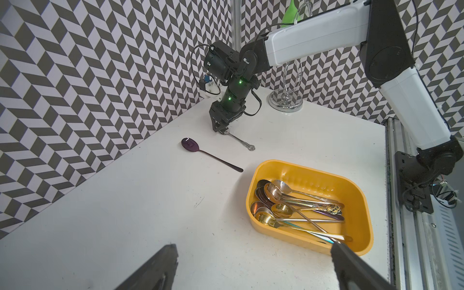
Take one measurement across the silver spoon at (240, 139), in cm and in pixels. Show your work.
Actual span ≈ 12.3 cm
Edges: (224, 130), (255, 148)
Span in pixels = sqrt((255 - 224)^2 + (148 - 130)^2) = 36 px
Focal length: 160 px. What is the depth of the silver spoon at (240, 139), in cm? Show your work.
Distance from the camera = focal length * actual span / span in pixels = 160 * 12.3 / 36 = 54.7 cm
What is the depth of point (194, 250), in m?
0.33
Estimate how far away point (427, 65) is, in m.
0.51
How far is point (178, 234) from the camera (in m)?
0.34
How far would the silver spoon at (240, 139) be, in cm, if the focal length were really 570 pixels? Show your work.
Distance from the camera = focal length * actual span / span in pixels = 570 * 12.3 / 36 = 194.8 cm
